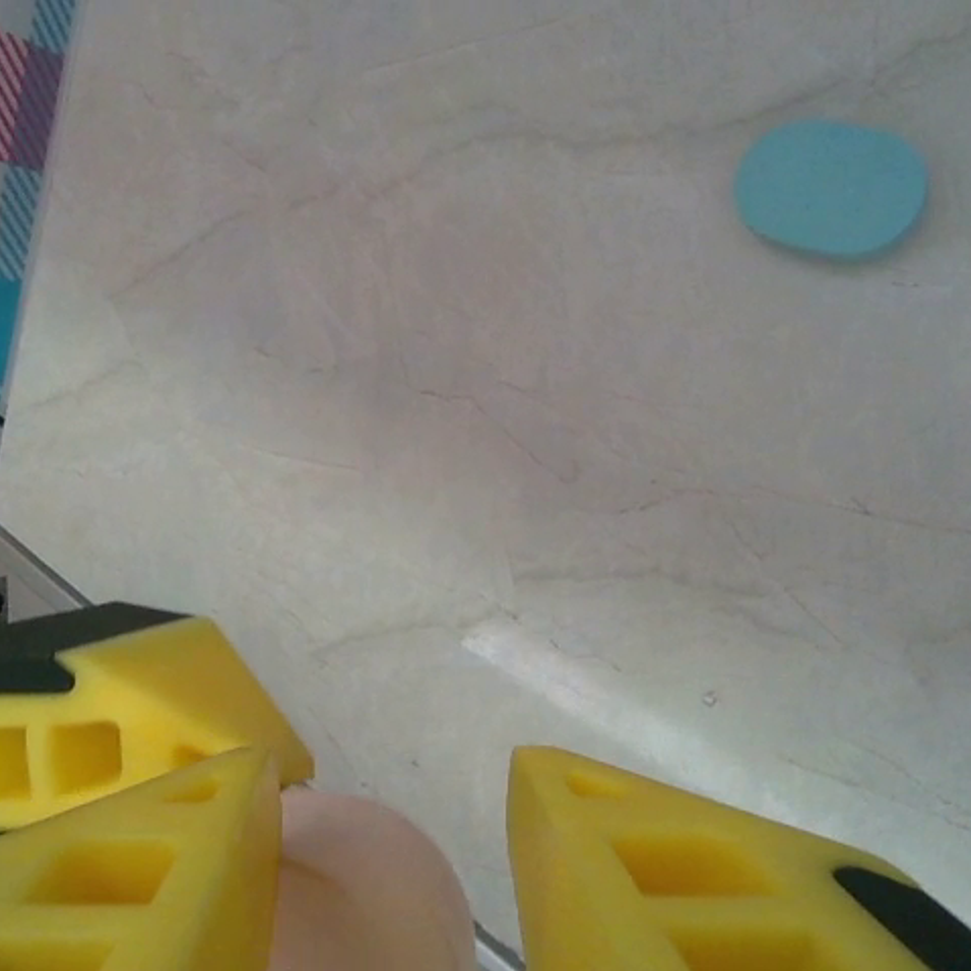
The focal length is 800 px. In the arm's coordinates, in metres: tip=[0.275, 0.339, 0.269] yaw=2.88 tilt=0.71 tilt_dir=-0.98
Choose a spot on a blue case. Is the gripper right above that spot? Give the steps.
Blue case: pixel (829, 189)
Spot straight below the gripper: (753, 568)
Offset right in the image ≈ 0.029 m
Offset up in the image ≈ 0.132 m
Image right, in the arm's axes = (cos(yaw), sin(yaw)) = (cos(2.88), sin(2.88)) = (-0.966, 0.259)
Image up, in the arm's axes = (-sin(yaw), cos(yaw)) = (-0.259, -0.966)
Move = offset right × image right + offset up × image up = 0.029 × (-0.966, 0.259) + 0.132 × (-0.259, -0.966) = (-0.062, -0.120) m
Target = tip + move = (0.275, 0.339) + (-0.062, -0.120) = (0.213, 0.219) m
Distance to move = √((-0.062)² + (-0.120)²) = 0.135 m
Lined up (within 0.02 m)? 0.135 ≥ 0.02, so no
